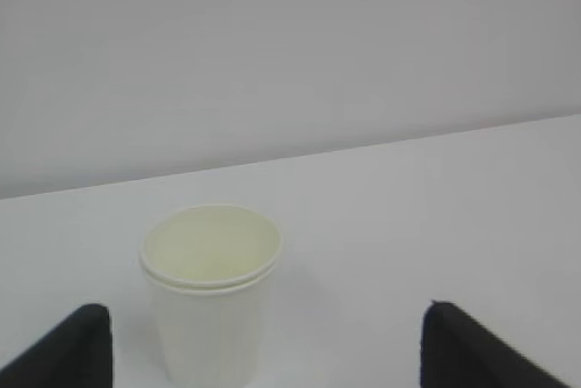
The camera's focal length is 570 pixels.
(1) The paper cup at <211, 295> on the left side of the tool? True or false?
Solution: true
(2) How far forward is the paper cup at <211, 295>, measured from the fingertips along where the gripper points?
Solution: ~13 centimeters
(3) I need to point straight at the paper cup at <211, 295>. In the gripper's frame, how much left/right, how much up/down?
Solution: left by 2 centimeters, down by 7 centimeters
